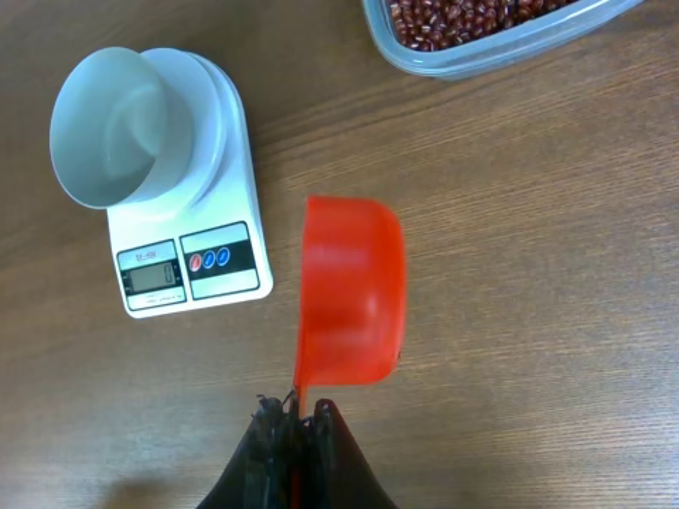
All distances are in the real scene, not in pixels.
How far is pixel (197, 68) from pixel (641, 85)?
approx 30.7 cm
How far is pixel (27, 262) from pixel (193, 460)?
approx 29.0 cm
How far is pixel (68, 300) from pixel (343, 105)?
approx 34.6 cm
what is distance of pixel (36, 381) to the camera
About 47.6 cm from the camera.
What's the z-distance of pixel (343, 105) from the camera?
35.5 cm from the camera.
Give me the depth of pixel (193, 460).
Around 40.0 cm.
